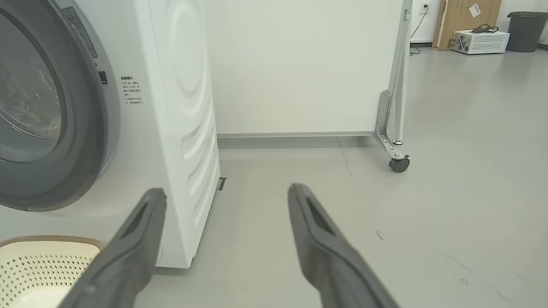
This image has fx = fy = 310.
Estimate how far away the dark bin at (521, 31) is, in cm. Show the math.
True size ≈ 25.1 cm
Edges: (508, 31), (541, 32)
Size in the image = √((541 − 508)² + (32 − 31)²) = 33 px
Depth = focal length × true size ÷ size in the image = 310 × 25.1 ÷ 33 = 235.8 cm
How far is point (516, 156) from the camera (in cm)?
106.5
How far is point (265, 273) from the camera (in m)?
0.717
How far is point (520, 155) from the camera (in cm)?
107.0
